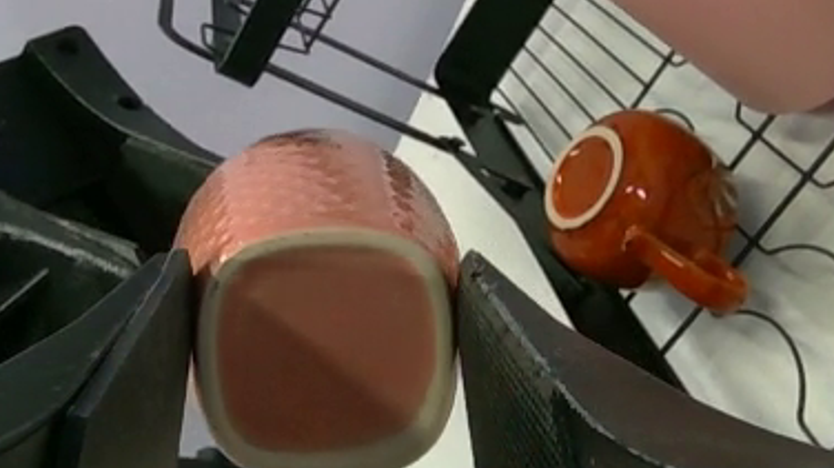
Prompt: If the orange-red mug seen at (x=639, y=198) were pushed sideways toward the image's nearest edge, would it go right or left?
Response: Right.

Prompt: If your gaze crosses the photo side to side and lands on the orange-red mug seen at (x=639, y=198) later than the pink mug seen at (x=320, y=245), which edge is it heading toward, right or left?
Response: Right.

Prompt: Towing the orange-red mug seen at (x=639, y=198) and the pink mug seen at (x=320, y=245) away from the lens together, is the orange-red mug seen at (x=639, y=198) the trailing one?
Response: No.

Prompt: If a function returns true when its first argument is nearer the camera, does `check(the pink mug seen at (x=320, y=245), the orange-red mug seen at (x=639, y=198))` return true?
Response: Yes.

